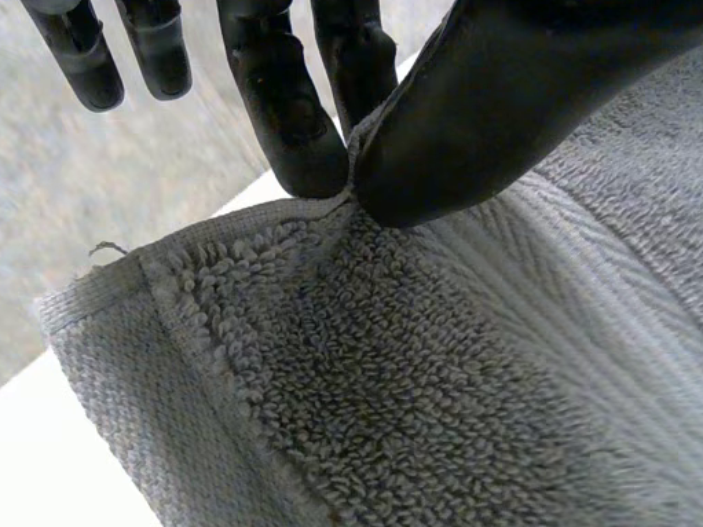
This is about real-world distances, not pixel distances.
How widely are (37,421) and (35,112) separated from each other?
0.33m

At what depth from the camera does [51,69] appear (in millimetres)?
575

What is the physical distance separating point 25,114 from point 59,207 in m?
0.11

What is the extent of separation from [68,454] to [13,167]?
13.57 inches

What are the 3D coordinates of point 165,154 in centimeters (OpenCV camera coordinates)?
(-23.2, -13.6, 66.0)

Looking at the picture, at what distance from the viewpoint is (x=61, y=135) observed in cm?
59.4

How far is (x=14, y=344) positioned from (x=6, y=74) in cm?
30.3

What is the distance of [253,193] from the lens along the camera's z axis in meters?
0.69

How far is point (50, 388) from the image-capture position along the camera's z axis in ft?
1.72

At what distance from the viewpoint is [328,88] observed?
761mm

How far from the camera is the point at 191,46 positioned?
0.65m

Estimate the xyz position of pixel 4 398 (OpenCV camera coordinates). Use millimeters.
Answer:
(-379, 148, 573)

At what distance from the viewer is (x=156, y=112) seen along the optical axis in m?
0.64

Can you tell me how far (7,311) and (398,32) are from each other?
0.65m

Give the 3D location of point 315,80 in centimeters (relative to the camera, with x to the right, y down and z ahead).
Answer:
(-5.0, -25.7, 74.9)

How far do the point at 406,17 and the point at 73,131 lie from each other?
503 mm

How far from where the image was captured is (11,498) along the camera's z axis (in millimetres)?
398

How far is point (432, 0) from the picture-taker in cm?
82.7
